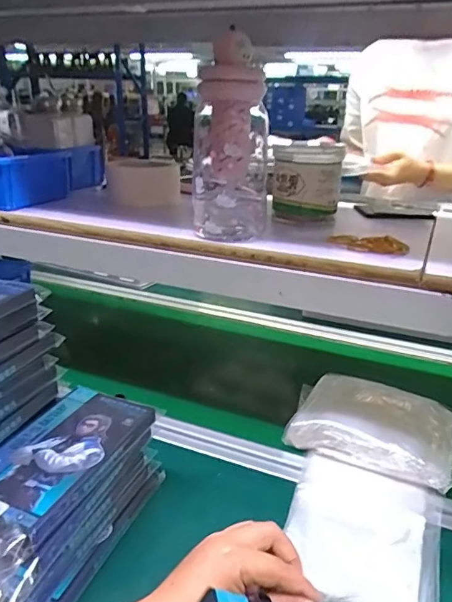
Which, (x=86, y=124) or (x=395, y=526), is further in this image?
(x=86, y=124)

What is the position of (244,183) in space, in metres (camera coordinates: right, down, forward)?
(0.019, -0.123, 0.517)

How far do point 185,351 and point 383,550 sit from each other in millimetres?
474

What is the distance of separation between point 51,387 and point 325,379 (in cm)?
34.0

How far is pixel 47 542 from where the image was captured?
1.193 feet

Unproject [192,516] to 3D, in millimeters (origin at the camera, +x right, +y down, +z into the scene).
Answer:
(-33, 213, 483)

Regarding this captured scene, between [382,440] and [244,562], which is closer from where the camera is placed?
[244,562]

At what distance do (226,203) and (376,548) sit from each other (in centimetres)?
34.8

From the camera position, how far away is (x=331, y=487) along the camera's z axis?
0.493m

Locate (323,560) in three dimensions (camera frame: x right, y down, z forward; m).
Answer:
(0.084, 0.223, 0.418)

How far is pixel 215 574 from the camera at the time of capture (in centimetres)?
32.3

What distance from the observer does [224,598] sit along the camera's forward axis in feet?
0.973

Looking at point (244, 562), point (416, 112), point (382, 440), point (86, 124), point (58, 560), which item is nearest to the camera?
point (244, 562)

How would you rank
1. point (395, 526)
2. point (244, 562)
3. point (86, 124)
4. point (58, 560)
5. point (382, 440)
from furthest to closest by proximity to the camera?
1. point (86, 124)
2. point (382, 440)
3. point (395, 526)
4. point (58, 560)
5. point (244, 562)

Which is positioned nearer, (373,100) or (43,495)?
(43,495)

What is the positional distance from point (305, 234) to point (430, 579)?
0.373 metres

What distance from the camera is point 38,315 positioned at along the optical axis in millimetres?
465

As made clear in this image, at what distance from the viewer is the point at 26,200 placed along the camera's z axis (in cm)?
67.8

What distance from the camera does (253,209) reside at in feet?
1.653

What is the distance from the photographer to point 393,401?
0.583 metres

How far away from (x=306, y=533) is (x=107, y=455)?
193 millimetres

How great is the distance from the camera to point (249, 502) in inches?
19.50

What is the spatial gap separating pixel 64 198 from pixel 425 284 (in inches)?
20.41
